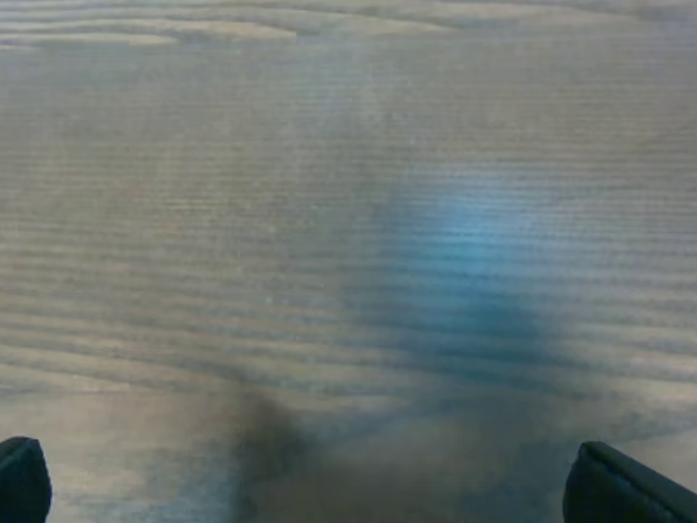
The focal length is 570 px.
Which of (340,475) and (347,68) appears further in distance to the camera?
(347,68)

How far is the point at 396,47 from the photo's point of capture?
0.895 ft

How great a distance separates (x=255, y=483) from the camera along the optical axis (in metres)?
0.17

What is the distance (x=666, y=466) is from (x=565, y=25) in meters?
0.20

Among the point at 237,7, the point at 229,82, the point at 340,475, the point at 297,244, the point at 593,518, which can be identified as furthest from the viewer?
the point at 237,7

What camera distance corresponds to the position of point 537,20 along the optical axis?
0.28m

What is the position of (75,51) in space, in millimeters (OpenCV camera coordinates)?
(-142, -109, 282)

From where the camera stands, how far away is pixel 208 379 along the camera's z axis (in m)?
0.19

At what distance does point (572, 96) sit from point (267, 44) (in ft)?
0.47

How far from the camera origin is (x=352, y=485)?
175 mm

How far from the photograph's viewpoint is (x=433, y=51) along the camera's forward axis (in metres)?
0.27

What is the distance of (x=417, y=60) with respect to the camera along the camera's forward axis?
10.53 inches

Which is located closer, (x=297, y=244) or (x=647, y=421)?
(x=647, y=421)

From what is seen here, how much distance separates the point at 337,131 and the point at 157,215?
8.5 cm

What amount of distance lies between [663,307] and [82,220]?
22.2cm

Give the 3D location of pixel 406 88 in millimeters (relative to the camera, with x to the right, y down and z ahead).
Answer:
(25, -78, 259)

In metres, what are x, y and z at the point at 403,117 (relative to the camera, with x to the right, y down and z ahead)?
(0.023, -0.062, 0.250)

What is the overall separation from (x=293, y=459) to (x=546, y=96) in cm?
18.5

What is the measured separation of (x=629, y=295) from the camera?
0.20m

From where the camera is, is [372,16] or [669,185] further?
[372,16]

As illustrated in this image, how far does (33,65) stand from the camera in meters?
0.28

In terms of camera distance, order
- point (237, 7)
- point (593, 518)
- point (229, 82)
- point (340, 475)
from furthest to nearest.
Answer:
point (237, 7), point (229, 82), point (340, 475), point (593, 518)

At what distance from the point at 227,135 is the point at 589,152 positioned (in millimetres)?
152
